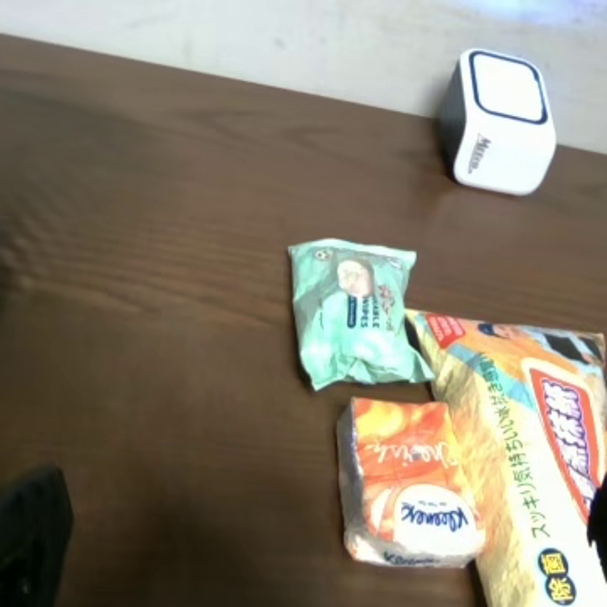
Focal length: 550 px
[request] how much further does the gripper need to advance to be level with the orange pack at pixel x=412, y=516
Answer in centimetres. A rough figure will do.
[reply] approximately 9 cm
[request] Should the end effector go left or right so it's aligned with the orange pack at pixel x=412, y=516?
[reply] right
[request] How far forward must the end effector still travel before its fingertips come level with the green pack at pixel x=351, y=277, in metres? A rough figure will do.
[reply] approximately 0.22 m
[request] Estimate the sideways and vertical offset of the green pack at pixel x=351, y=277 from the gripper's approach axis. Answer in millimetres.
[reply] right: 14 mm / down: 53 mm
